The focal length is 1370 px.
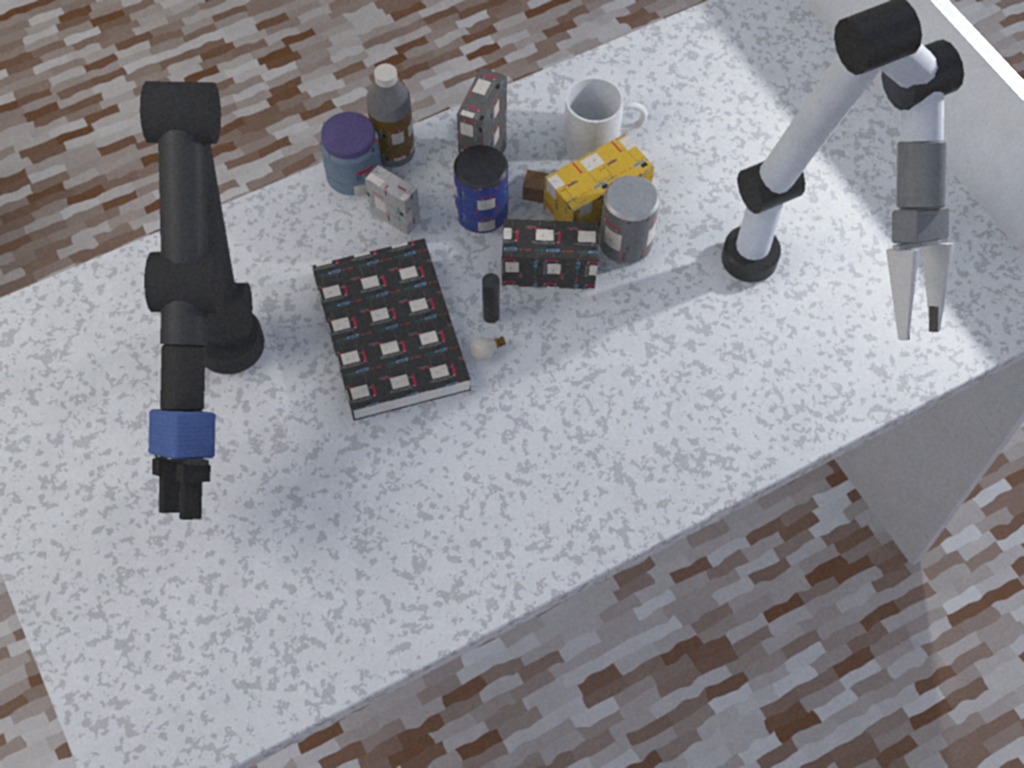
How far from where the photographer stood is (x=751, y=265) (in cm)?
184.6

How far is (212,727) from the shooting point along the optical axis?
157.9 cm

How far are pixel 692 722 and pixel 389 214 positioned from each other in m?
1.144

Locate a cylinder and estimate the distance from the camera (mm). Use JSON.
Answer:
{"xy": [491, 298], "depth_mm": 1784}

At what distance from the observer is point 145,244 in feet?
6.224

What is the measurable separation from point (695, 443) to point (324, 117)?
1679 mm

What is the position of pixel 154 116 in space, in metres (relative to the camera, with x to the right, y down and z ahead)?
(-0.391, -0.293, 1.499)

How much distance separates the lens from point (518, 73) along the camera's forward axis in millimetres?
3204

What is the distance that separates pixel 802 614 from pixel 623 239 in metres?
1.053

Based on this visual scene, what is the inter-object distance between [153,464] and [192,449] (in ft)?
0.311

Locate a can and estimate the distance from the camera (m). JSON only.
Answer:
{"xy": [481, 188], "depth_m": 1.815}

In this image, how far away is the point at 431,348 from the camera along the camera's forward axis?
1.788 metres

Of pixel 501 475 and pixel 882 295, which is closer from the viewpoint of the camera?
pixel 501 475

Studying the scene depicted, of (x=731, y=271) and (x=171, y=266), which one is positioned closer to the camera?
(x=171, y=266)

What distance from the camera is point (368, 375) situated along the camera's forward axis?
1.768 metres

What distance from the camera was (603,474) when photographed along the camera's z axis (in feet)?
5.692

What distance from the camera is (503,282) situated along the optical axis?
6.102ft

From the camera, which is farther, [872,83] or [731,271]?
[872,83]

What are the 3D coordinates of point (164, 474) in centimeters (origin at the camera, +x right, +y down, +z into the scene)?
(-39.8, 10.4, 156.9)
